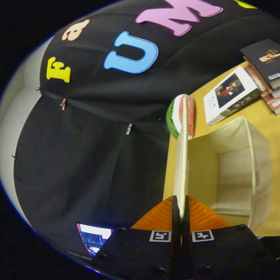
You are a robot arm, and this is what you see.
Find the depth of the surface at <172, 77>. That's 0.68 m.
Find the depth of the beige storage box located at <240, 171>. That's 0.29 m.
Find the depth of the surface at <171, 207>. That's 0.11 m.
Find the depth of the surface at <124, 206>. That's 0.90 m.
